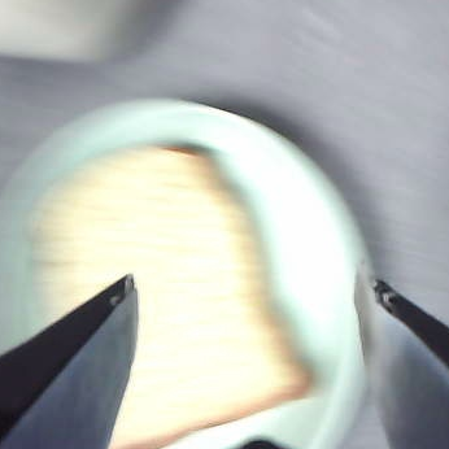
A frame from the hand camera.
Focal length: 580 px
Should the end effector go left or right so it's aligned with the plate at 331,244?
right

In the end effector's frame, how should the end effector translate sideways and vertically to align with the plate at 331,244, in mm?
38 right; 55 down

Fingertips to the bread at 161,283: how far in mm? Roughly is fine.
164

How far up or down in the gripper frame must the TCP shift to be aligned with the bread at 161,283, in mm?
81 down

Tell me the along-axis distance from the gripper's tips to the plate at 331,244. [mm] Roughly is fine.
126

